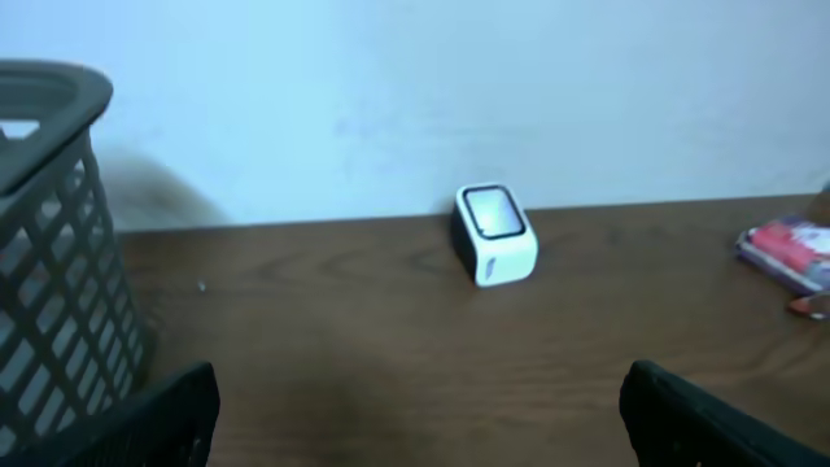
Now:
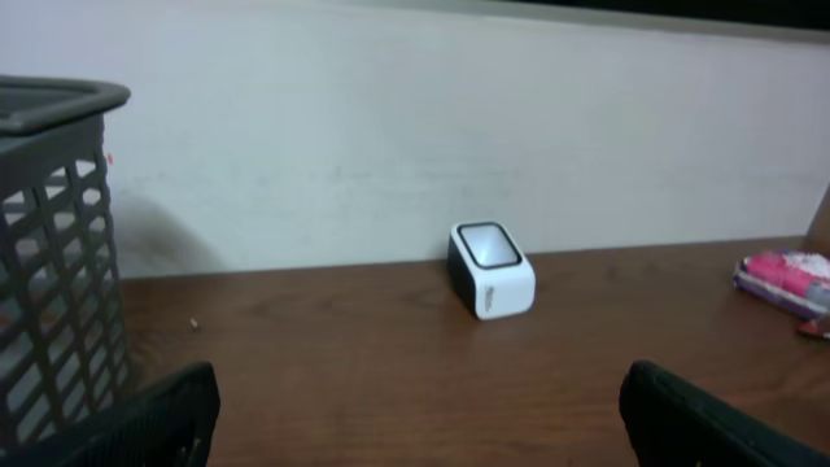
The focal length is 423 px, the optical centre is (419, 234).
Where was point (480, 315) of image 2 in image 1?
[479, 283]
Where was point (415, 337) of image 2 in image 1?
[416, 305]
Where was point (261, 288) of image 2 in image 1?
[265, 246]
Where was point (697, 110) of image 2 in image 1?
[732, 65]
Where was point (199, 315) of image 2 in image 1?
[206, 276]
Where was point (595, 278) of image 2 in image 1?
[598, 240]
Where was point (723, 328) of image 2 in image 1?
[715, 302]
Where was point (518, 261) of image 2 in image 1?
[521, 230]
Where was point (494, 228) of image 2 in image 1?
[500, 193]
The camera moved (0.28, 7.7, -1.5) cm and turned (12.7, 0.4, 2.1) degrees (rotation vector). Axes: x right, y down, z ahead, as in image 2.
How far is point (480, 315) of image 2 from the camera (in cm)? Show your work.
Match in image 1: (479, 283)
Lens distortion: small
With the camera's turn undone = (479, 283) rotated by (-12.7, -0.4, -2.1) degrees = (483, 380)
Parallax in y = 380 - 315 = 65 px
Pixels from centre = 380 - 234 = 146 px
Depth = (focal length × move down - pixels from centre × move ahead) / parallax = (423 × 7.7 - 146 × (-1.5)) / 65 = (3257.1 - (-219)) / 65 = 3476.1 / 65 = 53.5 cm
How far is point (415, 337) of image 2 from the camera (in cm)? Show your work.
Match in image 1: (416, 305)
Lens distortion: small
With the camera's turn undone = (416, 305) rotated by (-12.7, -0.4, -2.1) degrees = (417, 407)
Parallax in y = 407 - 337 = 70 px
Pixels from centre = 407 - 234 = 173 px
Depth = (focal length × move down - pixels from centre × move ahead) / parallax = (423 × 7.7 - 173 × (-1.5)) / 70 = (3257.1 - (-259.5)) / 70 = 3516.6 / 70 = 50.2 cm
